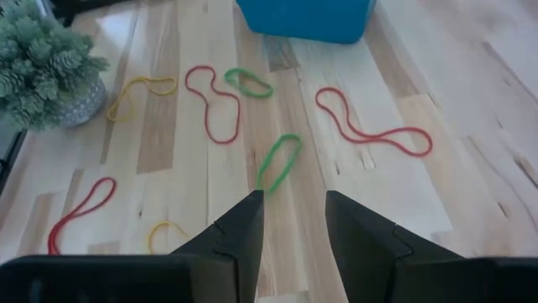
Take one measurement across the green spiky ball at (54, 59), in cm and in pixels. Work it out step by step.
Real span ≈ 12.2 cm
Endpoints: (54, 18), (54, 126)
Span in pixels = 126 - 18 = 108 px
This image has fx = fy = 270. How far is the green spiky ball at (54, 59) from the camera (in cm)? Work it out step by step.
Distance from the camera = focal length * real span / span in pixels = 270 * 12.2 / 108 = 30.5 cm
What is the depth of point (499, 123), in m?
0.272
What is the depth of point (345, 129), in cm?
30.1
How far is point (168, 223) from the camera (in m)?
0.282
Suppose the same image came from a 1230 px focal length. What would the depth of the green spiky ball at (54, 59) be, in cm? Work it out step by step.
Distance from the camera = focal length * real span / span in pixels = 1230 * 12.2 / 108 = 138.9 cm
